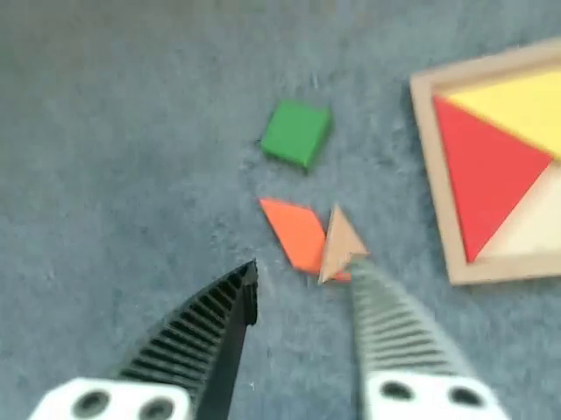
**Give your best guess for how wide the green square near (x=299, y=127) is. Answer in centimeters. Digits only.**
3.6

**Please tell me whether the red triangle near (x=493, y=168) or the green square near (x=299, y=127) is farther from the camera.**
green square

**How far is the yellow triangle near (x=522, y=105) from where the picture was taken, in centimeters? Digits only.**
20.2

